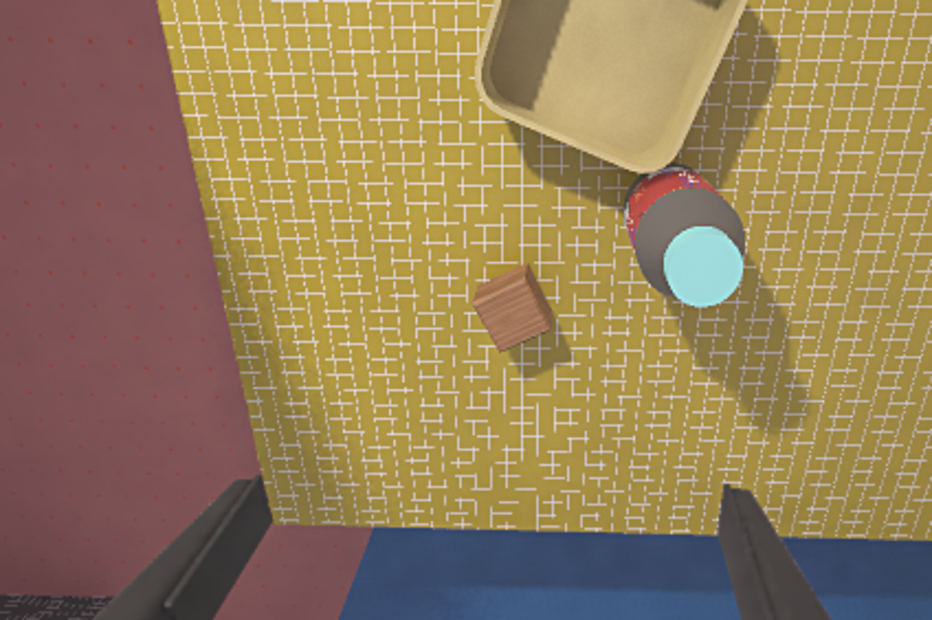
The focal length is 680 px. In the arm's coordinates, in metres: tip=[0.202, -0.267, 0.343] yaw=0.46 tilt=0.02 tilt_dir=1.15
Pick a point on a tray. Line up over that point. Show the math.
Tray: pixel (607, 20)
Going straight down, the gripper lands at: (545, 150)
Gap right in the image ~ 0.030 m
Gap up in the image ~ 0.059 m
Image right, in the arm's axes = (cos(yaw), sin(yaw)) = (cos(0.46), sin(0.46)) = (0.896, 0.444)
Image up, in the arm's axes = (-sin(yaw), cos(yaw)) = (-0.444, 0.896)
Move = gap right * image right + gap up * image up = 0.030 * (0.896, 0.444) + 0.059 * (-0.444, 0.896) = (0.001, 0.066) m
New position = tip + move = (0.202, -0.267) + (0.001, 0.066) = (0.203, -0.201) m
Length of the move = sqrt(0.001**2 + 0.066**2) = 0.066 m
Lined up before moving (within 0.02 m)? 0.066 >= 0.02, so no
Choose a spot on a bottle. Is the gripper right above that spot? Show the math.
Bottle: pixel (684, 236)
Going straight down, the gripper lands at: (545, 150)
Gap right in the image ~ 0.058 m
Gap up in the image ~ -0.018 m
Image right, in the arm's axes = (cos(yaw), sin(yaw)) = (cos(0.46), sin(0.46)) = (0.896, 0.444)
Image up, in the arm's axes = (-sin(yaw), cos(yaw)) = (-0.444, 0.896)
Move = gap right * image right + gap up * image up = 0.058 * (0.896, 0.444) + (-0.018) * (-0.444, 0.896) = (0.060, 0.010) m
New position = tip + move = (0.202, -0.267) + (0.060, 0.010) = (0.262, -0.257) m
Length of the move = sqrt(0.060**2 + 0.010**2) = 0.061 m
Lined up (within 0.02 m)? 0.061 >= 0.02, so no
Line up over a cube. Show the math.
Cube: pixel (513, 308)
Going straight down, the gripper lands at: (545, 150)
Gap right in the image ~ -0.017 m
Gap up in the image ~ -0.077 m
Image right, in the arm's axes = (cos(yaw), sin(yaw)) = (cos(0.46), sin(0.46)) = (0.896, 0.444)
Image up, in the arm's axes = (-sin(yaw), cos(yaw)) = (-0.444, 0.896)
Move = gap right * image right + gap up * image up = -0.017 * (0.896, 0.444) + (-0.077) * (-0.444, 0.896) = (0.019, -0.077) m
New position = tip + move = (0.202, -0.267) + (0.019, -0.077) = (0.221, -0.344) m
Length of the move = sqrt(0.019**2 + (-0.077)**2) = 0.079 m
Lined up before moving (within 0.02 m)? 0.079 >= 0.02, so no
